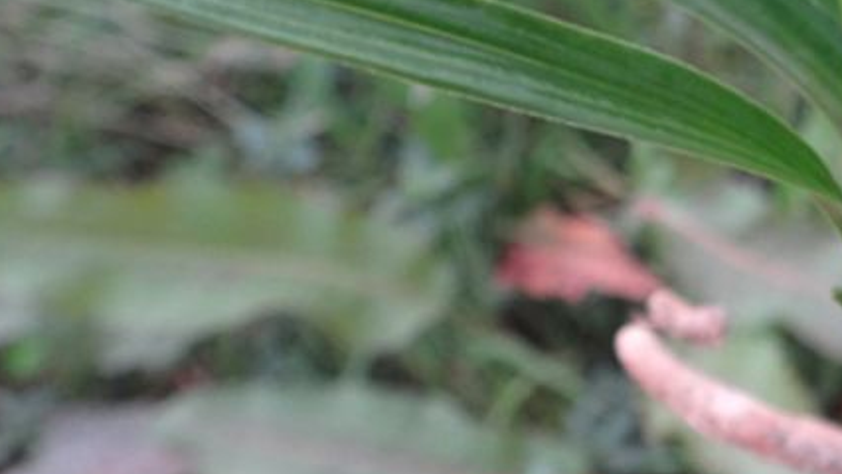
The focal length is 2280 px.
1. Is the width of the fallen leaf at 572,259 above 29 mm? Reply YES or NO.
NO
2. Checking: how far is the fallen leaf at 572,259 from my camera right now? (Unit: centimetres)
47.0 cm
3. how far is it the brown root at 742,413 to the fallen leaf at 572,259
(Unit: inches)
6.6 in
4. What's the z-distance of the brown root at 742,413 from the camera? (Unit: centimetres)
30.4 cm
